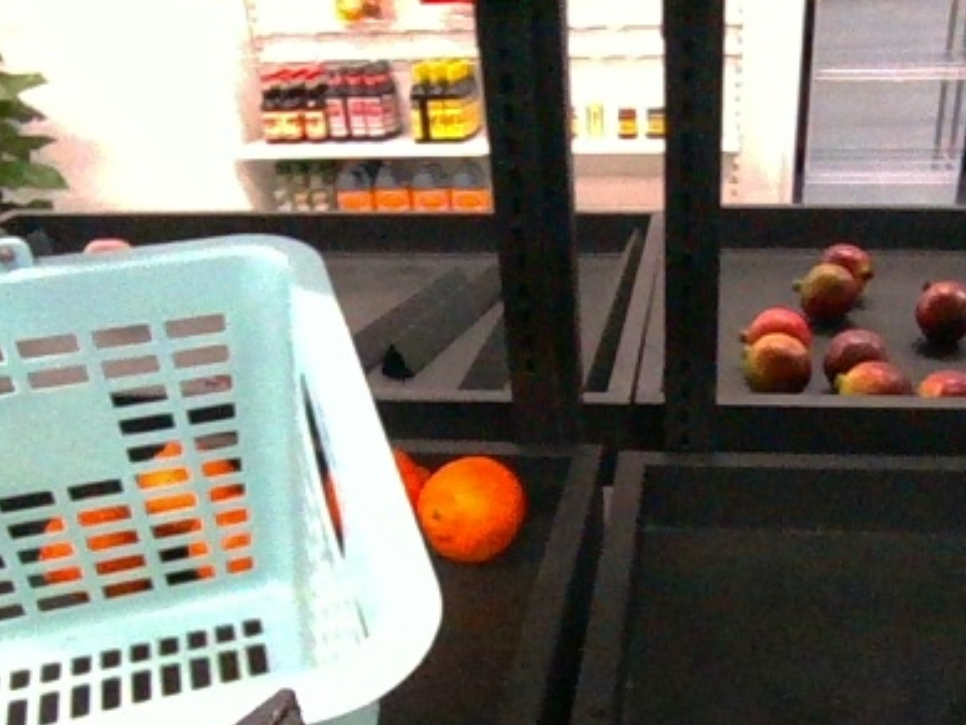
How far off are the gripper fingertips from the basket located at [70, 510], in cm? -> It's 44.9 cm.
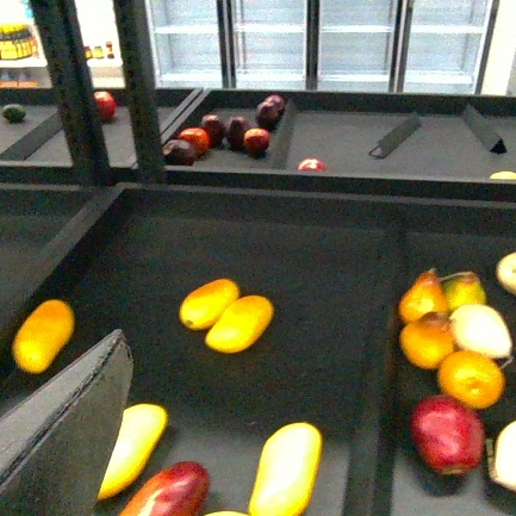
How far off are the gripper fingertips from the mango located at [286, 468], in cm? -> It's 44.9 cm.
